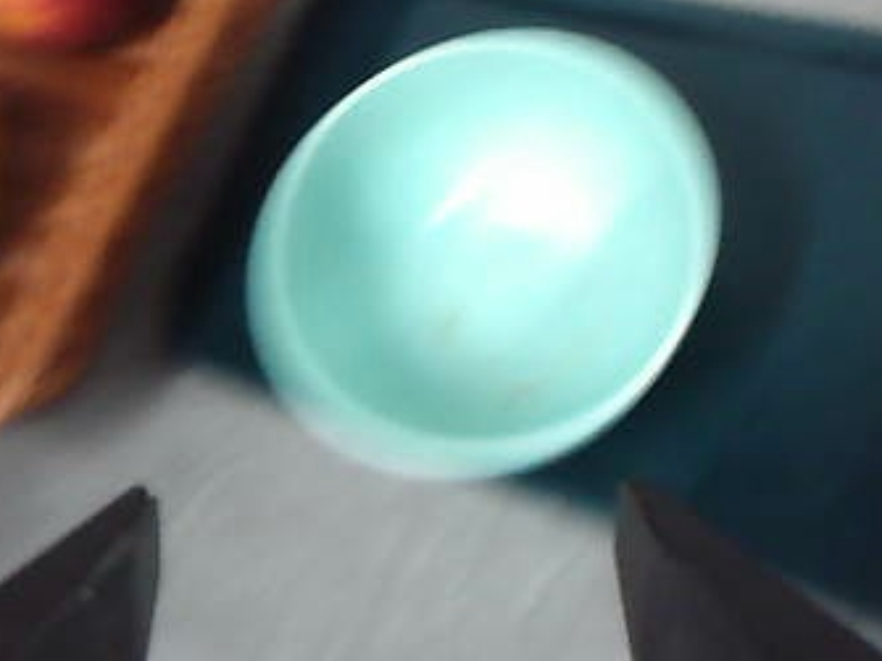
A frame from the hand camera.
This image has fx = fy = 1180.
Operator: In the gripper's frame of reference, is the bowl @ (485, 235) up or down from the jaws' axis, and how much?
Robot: down by 0.060 m
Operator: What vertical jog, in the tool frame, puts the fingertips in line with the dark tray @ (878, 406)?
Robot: down by 0.085 m
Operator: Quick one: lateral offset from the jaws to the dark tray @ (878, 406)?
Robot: right by 0.132 m
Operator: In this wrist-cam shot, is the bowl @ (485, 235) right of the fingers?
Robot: yes
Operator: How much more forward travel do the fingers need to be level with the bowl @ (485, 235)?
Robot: 0.240 m
